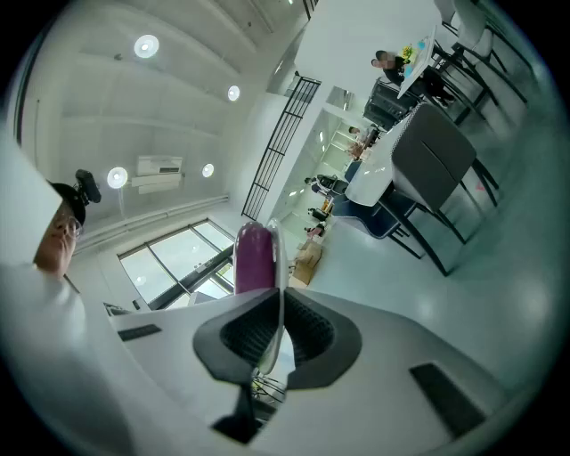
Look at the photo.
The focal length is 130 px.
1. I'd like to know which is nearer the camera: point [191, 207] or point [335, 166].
point [191, 207]
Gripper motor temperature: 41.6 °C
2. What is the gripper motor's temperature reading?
41.6 °C
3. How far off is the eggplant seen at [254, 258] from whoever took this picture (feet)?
0.5 ft
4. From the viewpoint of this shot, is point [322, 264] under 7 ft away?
no
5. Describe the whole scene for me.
This is a tilted, wide-angle view of a bright indoor space with white walls, ceiling lights, and tables and chairs on the right. A black gripper in front is by a shiny purple object. A person with glasses and dark headgear is at the left edge, and more people are in the background.
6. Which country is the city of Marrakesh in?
Marrakesh is in Morocco.
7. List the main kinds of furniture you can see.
Chairs and tables
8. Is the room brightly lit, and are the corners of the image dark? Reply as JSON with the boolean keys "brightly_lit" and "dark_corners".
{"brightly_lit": true, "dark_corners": true}
